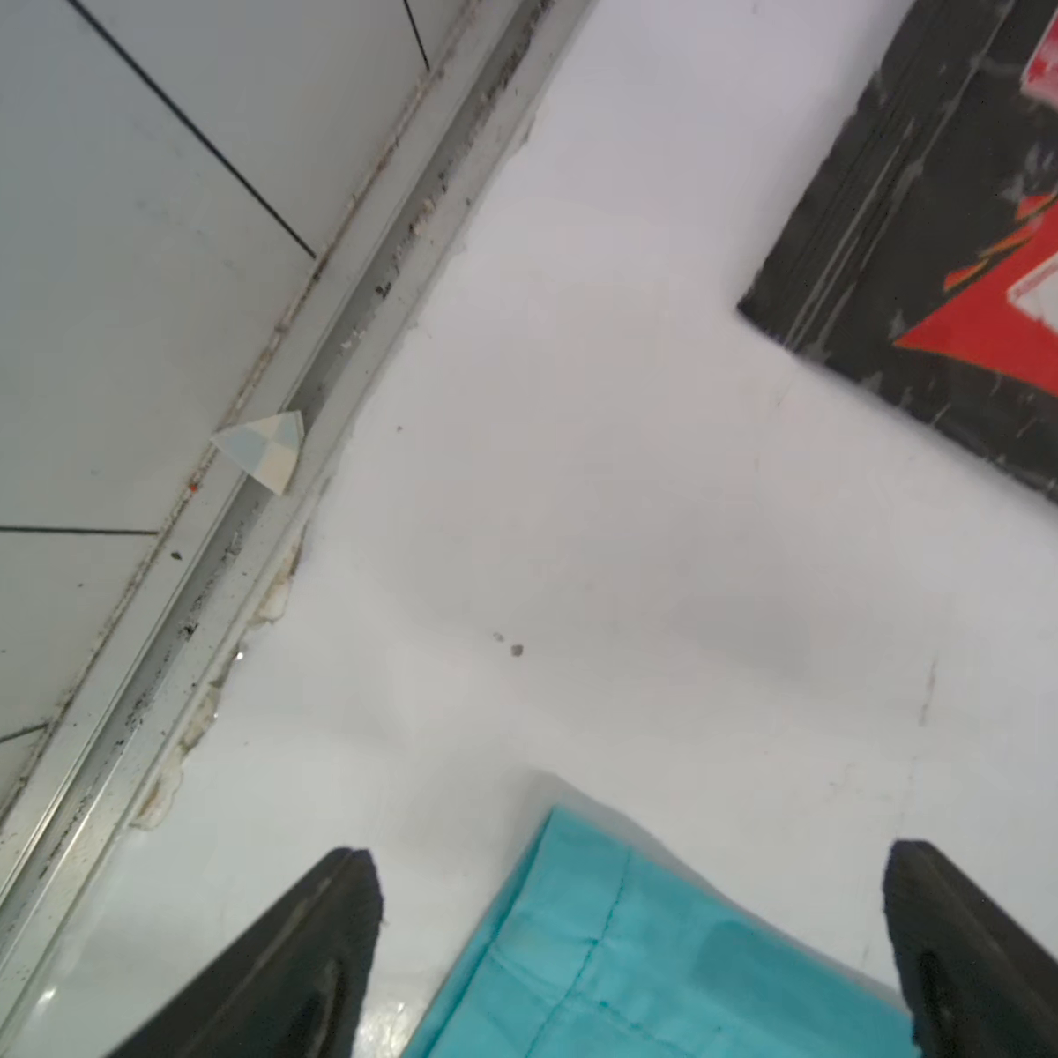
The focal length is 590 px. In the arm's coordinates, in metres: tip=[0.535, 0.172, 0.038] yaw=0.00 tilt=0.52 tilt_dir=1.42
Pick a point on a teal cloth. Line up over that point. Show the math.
Teal cloth: at (611, 964)
Going straight down, the gripper lands at: (594, 808)
Offset right in the picture: about 0.003 m
Offset up in the picture: about -0.028 m
Picture right, in the arm's axes = (cos(yaw), sin(yaw)) = (cos(0.00), sin(0.00)) = (1.000, 0.000)
Picture up, in the arm's axes = (-sin(yaw), cos(yaw)) = (0.000, 1.000)
Move = offset right * picture right + offset up * picture up = 0.003 * (1.000, 0.000) + (-0.028) * (0.000, 1.000) = (0.003, -0.028) m
Goal = tip + move = (0.535, 0.172) + (0.003, -0.028) = (0.538, 0.144) m
Length of the move = sqrt(0.003^2 + (-0.028)^2) = 0.028 m
Already lined up (within 0.02 m)? 0.028 >= 0.02, so no
